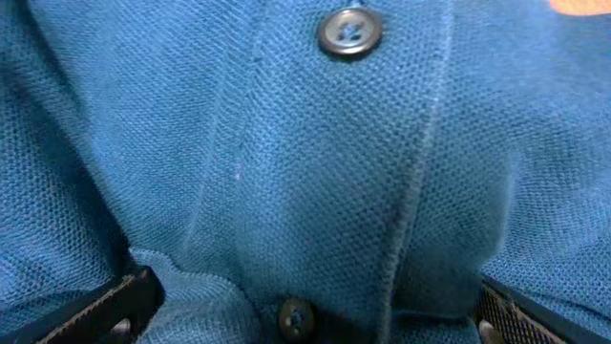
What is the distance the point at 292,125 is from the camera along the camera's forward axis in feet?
0.23

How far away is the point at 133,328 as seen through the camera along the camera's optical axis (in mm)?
85

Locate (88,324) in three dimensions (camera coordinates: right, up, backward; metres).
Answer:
(-0.048, -0.034, -0.068)

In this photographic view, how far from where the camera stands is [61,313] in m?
0.07

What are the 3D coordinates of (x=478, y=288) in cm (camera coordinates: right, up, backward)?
(4.6, -3.0, -8.1)

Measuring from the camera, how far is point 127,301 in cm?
8.2

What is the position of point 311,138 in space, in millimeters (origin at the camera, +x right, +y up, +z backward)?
(1, 8, -70)

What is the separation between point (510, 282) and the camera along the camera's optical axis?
0.08 metres

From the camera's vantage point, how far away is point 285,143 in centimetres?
7.3

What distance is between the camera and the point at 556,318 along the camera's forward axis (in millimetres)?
63

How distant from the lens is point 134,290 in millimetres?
85

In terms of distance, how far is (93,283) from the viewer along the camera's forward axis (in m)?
0.10
